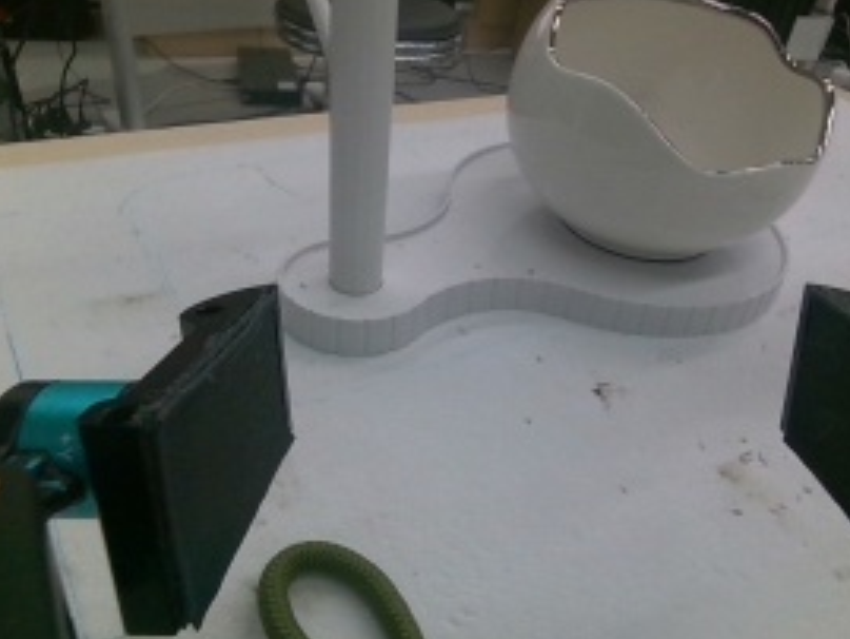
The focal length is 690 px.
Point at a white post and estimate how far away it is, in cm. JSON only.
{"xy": [349, 216], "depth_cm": 23.7}
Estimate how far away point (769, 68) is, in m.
0.314
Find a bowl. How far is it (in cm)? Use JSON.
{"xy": [617, 121], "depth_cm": 24.4}
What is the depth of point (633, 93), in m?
0.346
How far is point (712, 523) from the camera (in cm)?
20.4
